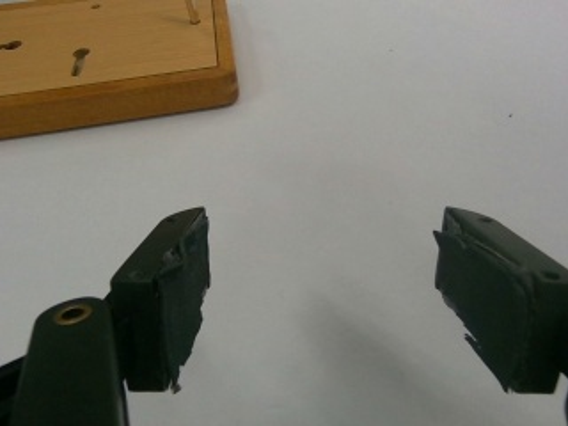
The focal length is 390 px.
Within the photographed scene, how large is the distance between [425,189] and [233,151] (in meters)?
0.095

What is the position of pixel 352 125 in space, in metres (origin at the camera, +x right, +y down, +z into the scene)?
(0.036, -0.046, 0.203)

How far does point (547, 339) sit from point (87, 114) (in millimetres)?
220

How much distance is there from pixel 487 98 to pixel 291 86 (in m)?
0.109

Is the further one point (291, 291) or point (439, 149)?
point (439, 149)

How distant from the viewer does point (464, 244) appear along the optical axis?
0.277 ft

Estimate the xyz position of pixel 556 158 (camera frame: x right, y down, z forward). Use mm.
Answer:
(130, -26, 181)

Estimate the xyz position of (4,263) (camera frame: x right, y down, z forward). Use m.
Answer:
(-0.118, 0.021, 0.164)

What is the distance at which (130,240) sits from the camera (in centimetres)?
16.8

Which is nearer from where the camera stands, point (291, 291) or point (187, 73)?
point (291, 291)

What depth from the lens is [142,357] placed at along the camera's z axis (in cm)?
6.9

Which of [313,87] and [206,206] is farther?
[313,87]

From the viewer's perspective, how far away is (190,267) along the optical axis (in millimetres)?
83

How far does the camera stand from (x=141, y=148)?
20.4cm

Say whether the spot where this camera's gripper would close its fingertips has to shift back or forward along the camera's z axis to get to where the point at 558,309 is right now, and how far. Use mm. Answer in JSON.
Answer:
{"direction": "back", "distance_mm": 48}

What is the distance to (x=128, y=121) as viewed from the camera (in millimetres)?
217

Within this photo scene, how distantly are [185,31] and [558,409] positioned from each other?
0.810 ft

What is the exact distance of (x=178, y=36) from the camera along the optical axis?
0.227m

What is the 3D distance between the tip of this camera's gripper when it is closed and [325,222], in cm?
5.5

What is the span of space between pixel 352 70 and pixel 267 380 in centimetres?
18.3

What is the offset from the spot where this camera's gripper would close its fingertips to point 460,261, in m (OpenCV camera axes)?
(0.029, 0.005, -0.026)

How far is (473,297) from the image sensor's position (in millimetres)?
82

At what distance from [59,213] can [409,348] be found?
16.1 centimetres

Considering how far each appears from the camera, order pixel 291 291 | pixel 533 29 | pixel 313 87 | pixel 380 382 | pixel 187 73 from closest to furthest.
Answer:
1. pixel 380 382
2. pixel 291 291
3. pixel 187 73
4. pixel 313 87
5. pixel 533 29

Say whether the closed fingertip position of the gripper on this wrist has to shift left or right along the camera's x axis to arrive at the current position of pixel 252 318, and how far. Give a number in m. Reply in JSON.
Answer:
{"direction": "left", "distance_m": 0.022}

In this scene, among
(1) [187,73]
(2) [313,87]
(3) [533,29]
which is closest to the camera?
(1) [187,73]

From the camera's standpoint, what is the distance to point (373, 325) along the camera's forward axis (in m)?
0.139
